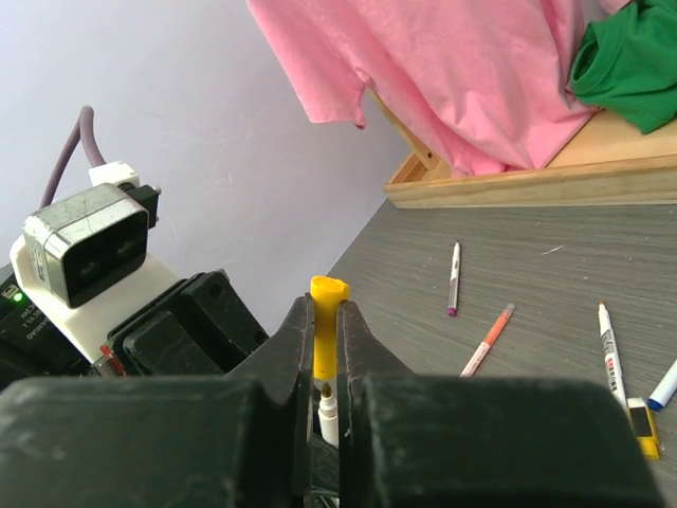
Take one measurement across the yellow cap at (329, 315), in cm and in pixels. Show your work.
Actual span ~ 3.8 cm
Opposite edges: (329, 277), (329, 378)
Span in the image = 378 - 277 = 101 px
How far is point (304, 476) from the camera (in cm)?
8.5
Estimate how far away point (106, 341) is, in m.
0.187
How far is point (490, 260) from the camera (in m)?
0.534
